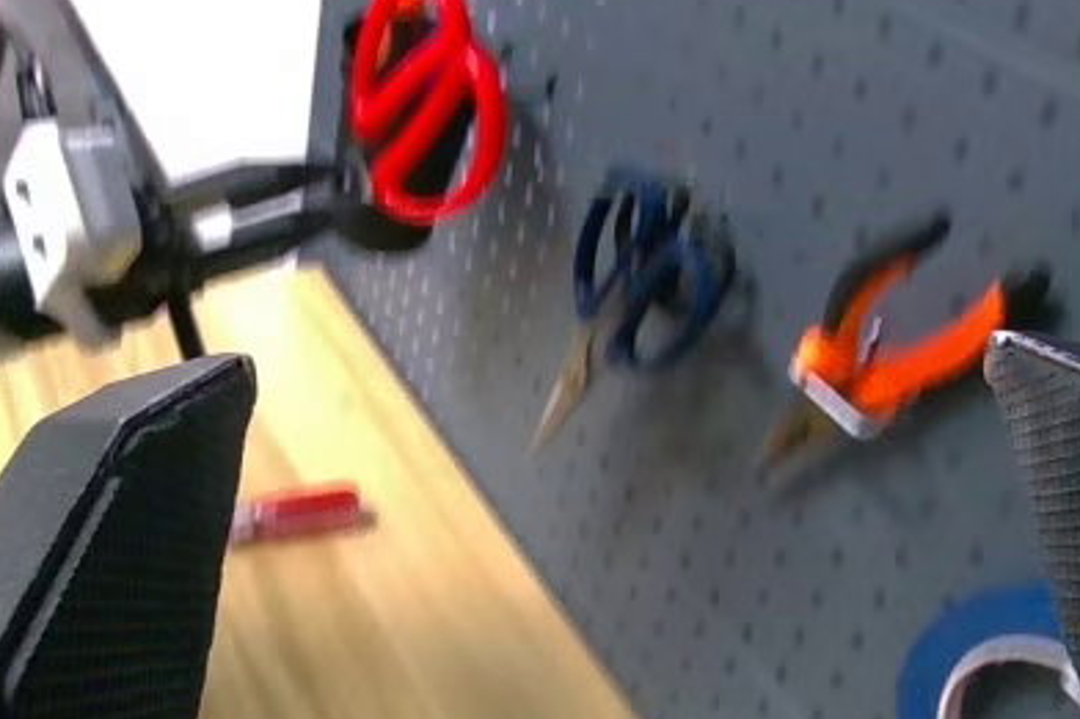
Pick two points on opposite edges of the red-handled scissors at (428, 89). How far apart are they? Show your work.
Real size ≈ 7.5 cm
Opposite edges: (351, 115), (498, 66)
Size in the image = sqrt((498 - 351)^2 + (115 - 66)^2) = 155 px
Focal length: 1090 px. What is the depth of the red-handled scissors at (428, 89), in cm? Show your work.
Distance = focal length * real size / size in the image = 1090 * 7.5 / 155 = 52.7 cm
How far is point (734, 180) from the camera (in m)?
0.46
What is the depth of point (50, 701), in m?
0.06
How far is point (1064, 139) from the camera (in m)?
0.33
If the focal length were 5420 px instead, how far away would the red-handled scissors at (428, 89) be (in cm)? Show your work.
Distance = focal length * real size / size in the image = 5420 * 7.5 / 155 = 262.3 cm
